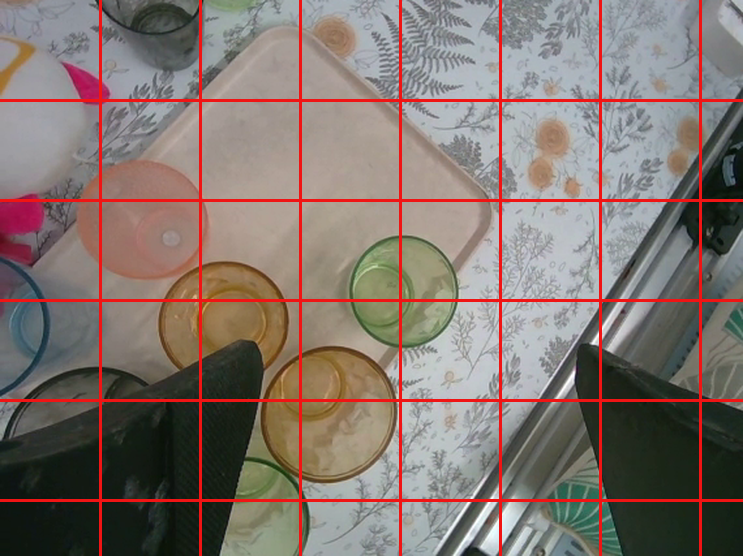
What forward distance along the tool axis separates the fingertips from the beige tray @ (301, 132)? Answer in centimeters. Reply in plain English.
The beige tray @ (301, 132): 31.6 centimetres.
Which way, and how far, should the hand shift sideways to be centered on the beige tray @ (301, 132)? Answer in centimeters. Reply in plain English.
10.4 centimetres left to line up with the beige tray @ (301, 132).
